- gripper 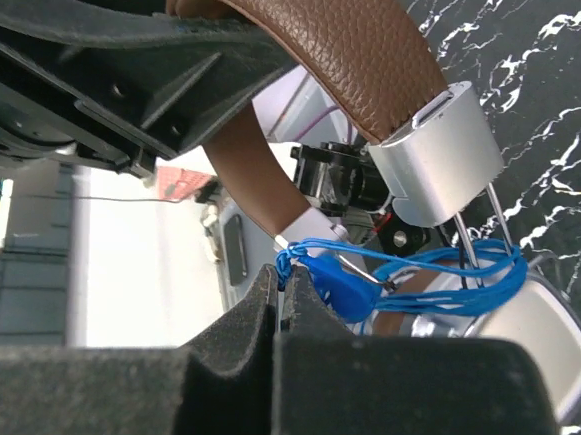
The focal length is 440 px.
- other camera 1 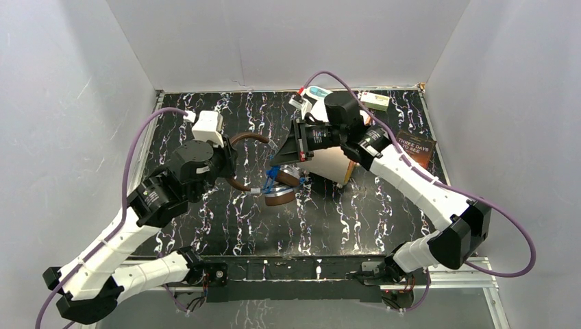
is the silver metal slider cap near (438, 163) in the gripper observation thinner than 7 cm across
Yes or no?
Yes
